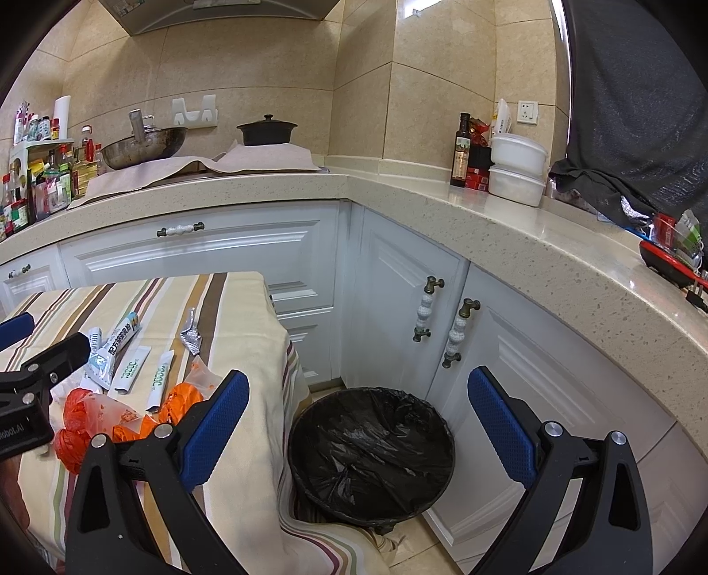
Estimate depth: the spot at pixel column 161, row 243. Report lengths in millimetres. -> Roughly 506 mm
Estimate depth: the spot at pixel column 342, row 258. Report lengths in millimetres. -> Roughly 736 mm
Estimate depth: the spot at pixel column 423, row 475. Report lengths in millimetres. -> Roughly 374 mm
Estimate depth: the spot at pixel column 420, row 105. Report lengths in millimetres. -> Roughly 649 mm
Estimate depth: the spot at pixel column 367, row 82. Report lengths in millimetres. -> Roughly 685 mm
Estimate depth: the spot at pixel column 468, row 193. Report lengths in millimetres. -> Roughly 547 mm
